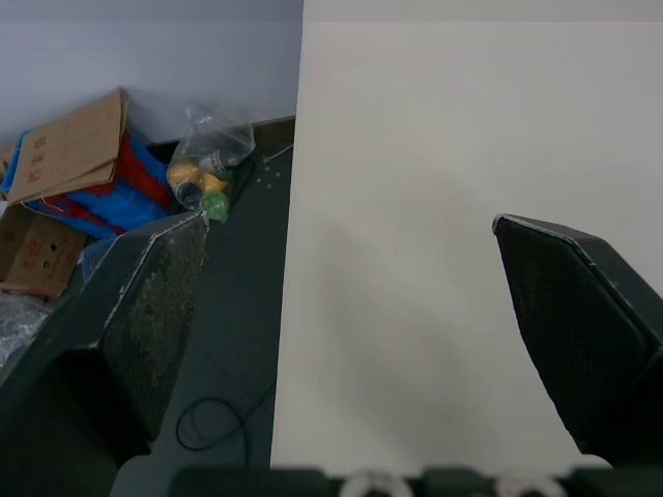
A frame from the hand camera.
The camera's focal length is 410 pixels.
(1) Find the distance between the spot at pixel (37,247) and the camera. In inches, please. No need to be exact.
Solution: 38 inches
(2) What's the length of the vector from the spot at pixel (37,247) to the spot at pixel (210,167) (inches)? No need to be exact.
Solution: 19 inches
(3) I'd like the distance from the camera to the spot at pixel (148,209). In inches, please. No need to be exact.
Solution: 37 inches
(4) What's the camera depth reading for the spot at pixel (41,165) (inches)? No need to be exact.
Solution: 35 inches
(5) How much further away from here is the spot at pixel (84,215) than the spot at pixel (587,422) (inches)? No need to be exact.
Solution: 34 inches
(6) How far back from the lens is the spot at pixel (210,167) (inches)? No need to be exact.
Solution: 37 inches
